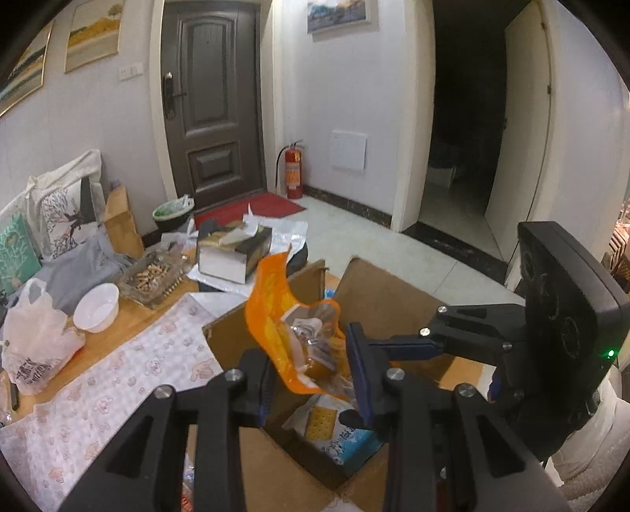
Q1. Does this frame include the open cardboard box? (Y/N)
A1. Y

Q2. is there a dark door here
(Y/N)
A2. Y

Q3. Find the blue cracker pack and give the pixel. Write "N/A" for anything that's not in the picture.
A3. (335, 429)

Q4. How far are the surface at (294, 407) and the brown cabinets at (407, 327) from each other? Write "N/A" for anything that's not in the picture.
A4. N/A

